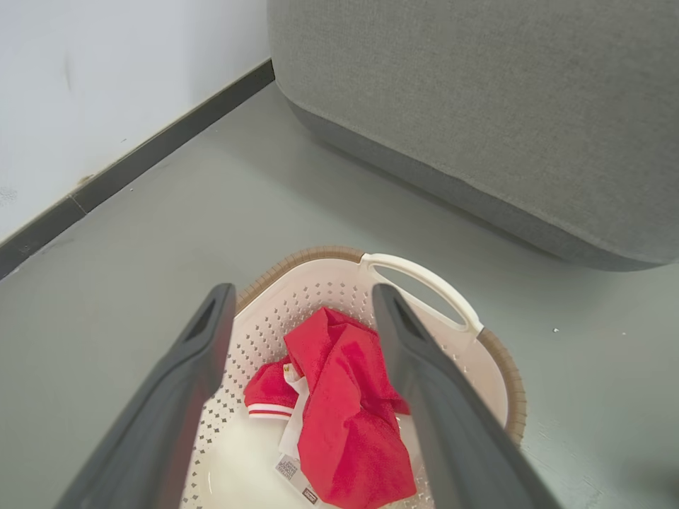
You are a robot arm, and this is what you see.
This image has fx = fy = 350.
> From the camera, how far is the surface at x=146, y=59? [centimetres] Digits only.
53.3
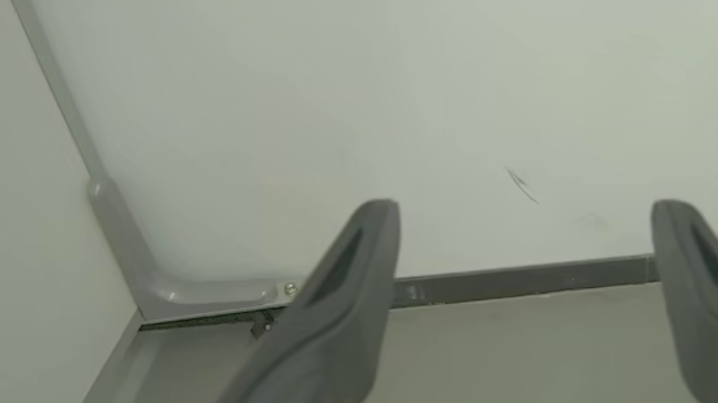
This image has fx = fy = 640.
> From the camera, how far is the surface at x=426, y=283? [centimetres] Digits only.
90.8
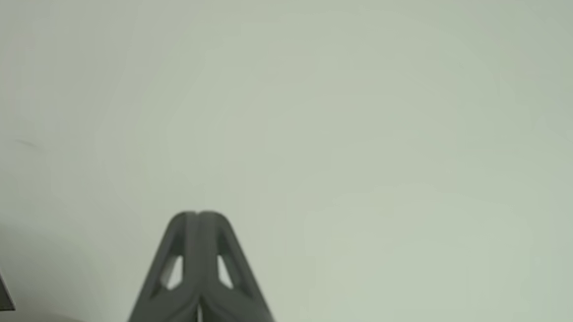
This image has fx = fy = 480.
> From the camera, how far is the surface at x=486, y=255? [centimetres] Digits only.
54.8
